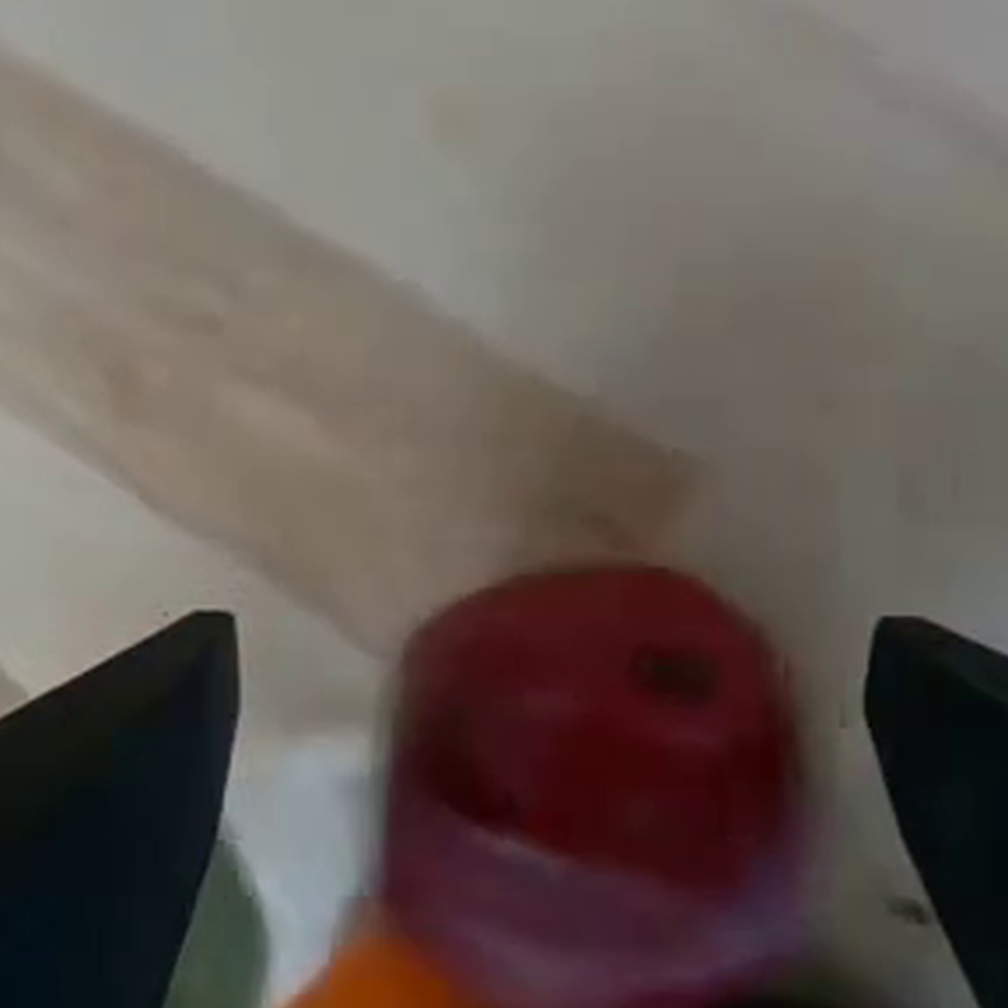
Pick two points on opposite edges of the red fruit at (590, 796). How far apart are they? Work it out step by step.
Actual span ≈ 4.2 cm
Opposite edges: (386, 796), (799, 796)
Apparent span = 799 − 386 = 413 px
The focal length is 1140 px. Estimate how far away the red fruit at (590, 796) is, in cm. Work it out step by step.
Distance from the camera = focal length × actual span / apparent span = 1140 × 4.2 / 413 = 11.6 cm
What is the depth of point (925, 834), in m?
0.096
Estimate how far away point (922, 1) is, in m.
0.101
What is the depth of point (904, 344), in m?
0.112
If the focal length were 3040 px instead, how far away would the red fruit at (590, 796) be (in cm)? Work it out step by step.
Distance from the camera = focal length × actual span / apparent span = 3040 × 4.2 / 413 = 30.9 cm
